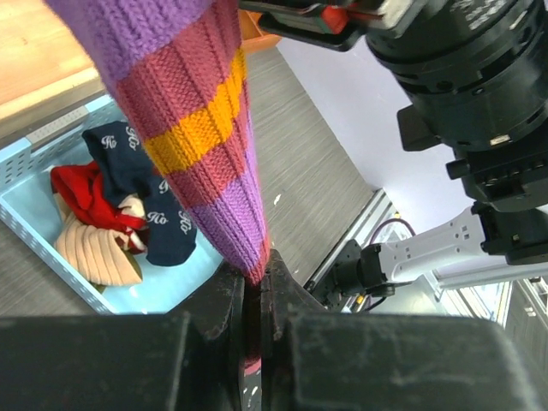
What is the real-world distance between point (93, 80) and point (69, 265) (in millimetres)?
269

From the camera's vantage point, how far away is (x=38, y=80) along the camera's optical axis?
1.586 feet

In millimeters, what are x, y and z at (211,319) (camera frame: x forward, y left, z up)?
(76, 13, -24)

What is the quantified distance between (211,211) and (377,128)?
82.0 cm

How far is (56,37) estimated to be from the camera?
20.42 inches

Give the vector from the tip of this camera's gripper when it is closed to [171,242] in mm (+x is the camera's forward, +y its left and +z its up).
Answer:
(317, 121, -29)

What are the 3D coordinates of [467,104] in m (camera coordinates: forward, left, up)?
(0.157, -0.081, 0.042)

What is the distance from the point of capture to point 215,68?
3.16 inches

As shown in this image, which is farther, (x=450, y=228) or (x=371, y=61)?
(x=371, y=61)

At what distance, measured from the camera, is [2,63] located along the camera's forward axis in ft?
1.51

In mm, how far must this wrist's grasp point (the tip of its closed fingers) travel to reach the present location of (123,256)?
332

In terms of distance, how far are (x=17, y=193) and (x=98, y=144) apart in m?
0.12

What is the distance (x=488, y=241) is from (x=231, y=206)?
0.44m

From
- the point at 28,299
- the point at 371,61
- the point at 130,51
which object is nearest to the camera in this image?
the point at 130,51

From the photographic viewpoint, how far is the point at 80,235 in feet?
1.35

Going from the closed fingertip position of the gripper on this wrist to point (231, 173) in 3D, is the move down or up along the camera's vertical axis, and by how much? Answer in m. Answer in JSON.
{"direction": "up", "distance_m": 0.027}

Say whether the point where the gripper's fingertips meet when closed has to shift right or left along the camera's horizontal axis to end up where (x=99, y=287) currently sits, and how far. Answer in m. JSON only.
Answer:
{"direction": "left", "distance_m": 0.207}

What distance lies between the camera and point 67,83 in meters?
0.46

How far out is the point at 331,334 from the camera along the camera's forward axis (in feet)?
0.11

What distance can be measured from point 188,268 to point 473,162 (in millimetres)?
425

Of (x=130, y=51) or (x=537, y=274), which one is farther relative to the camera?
(x=537, y=274)

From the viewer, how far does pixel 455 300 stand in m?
0.99

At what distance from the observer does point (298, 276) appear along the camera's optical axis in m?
0.68

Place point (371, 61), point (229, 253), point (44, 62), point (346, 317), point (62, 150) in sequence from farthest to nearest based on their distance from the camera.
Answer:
point (371, 61), point (44, 62), point (62, 150), point (229, 253), point (346, 317)

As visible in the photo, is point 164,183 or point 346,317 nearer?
point 346,317

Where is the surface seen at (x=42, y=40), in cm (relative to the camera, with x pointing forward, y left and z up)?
(50.5, 32.7, 23.3)

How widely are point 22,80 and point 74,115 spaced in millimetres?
125
